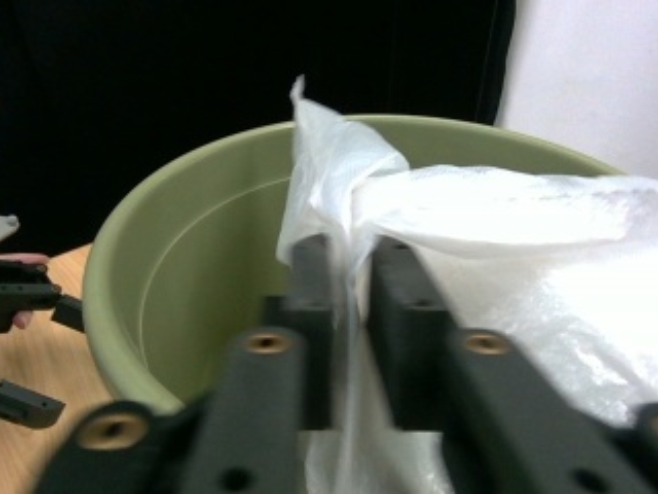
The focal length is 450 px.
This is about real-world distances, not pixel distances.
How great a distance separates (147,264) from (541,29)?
5.899 feet

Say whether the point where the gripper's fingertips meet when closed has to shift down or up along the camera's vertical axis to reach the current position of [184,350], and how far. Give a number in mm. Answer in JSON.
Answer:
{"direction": "down", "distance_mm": 42}

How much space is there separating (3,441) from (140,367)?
28.2 centimetres

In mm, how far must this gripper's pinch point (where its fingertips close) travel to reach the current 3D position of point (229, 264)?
148

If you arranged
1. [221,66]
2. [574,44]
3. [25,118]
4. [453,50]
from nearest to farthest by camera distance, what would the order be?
[25,118] → [221,66] → [453,50] → [574,44]

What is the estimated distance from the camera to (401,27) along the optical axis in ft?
4.474

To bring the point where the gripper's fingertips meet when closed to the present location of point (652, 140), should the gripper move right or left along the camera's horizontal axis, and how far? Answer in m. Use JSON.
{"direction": "right", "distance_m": 1.049}

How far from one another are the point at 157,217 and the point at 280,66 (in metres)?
1.101

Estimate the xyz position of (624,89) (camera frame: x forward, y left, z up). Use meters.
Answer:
(1.489, -0.959, 0.512)

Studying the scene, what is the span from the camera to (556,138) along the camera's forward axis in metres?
1.714

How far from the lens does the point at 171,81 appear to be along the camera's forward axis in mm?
1016

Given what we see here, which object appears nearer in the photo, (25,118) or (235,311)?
(235,311)

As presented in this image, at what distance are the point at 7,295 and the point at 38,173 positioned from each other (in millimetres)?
747

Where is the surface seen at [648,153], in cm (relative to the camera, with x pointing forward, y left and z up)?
(151.8, -105.6, 31.0)

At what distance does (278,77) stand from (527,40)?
100.0 cm

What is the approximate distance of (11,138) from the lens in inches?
33.40

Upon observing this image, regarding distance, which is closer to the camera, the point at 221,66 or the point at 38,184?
the point at 38,184

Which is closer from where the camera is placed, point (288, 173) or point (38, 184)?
point (288, 173)

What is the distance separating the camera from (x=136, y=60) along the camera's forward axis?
95.0 centimetres

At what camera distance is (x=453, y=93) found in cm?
137.3

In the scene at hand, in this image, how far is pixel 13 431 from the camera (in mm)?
310

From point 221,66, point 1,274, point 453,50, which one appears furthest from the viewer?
point 453,50

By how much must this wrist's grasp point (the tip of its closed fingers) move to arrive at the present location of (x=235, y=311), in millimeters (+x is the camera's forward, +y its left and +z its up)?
(147, 59, -30)

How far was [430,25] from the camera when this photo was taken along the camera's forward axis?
51.58 inches

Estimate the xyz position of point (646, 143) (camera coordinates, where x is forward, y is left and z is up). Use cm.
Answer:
(150.7, -104.3, 34.1)

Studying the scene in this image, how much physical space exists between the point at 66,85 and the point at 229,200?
2.811 feet

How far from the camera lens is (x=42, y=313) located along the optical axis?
16.10 inches
